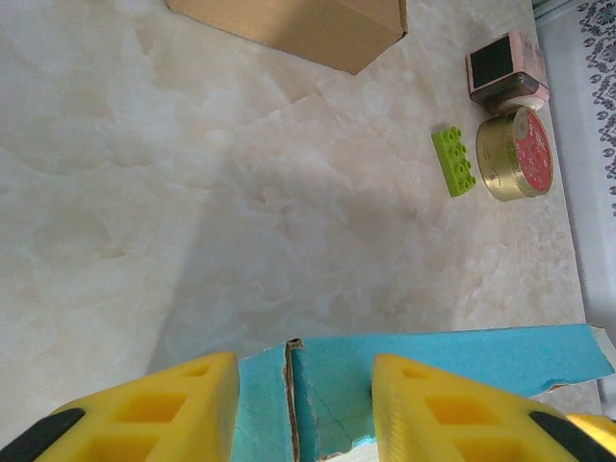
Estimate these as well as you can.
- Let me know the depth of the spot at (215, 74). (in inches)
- The camera is 8.8 in from the spot at (215, 74).
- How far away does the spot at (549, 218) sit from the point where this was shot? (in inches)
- 20.1 in, roughly.
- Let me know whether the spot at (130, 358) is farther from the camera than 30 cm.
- no
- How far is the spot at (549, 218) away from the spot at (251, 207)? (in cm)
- Roughly 46.5 cm in a straight line.
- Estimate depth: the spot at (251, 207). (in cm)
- Estimated at 22.7 cm.
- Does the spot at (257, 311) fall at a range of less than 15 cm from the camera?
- no
